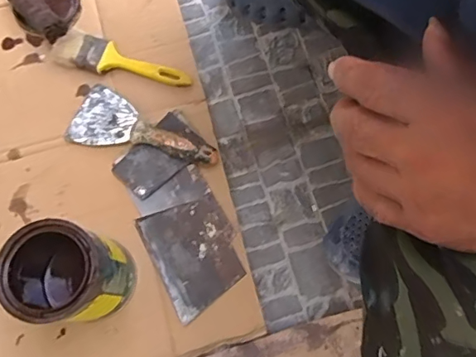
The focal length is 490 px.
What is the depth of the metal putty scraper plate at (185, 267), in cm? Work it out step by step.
Edges: (141, 217), (191, 322)
Real size ~ 15.0 cm
Apparent size = sqrt((191 - 141)**2 + (322 - 217)**2) = 116 px
Depth = focal length * real size / apparent size = 490 * 15.0 / 116 = 63.4 cm
